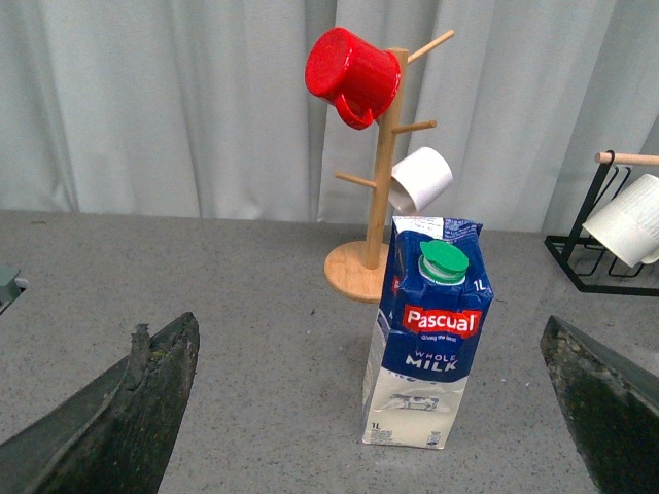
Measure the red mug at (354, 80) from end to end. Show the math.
Actual span ≈ 9.5 cm
Edges: (308, 56), (392, 100)
Span in the image = √((392 - 308)² + (100 - 56)²) = 95 px
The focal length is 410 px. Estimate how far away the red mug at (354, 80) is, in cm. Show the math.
Distance = focal length × actual span / span in the image = 410 × 9.5 / 95 = 41.0 cm
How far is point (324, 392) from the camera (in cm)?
41.8
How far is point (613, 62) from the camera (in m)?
0.583
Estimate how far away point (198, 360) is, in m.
0.443
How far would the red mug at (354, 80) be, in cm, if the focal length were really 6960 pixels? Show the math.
Distance = focal length × actual span / span in the image = 6960 × 9.5 / 95 = 696.0 cm
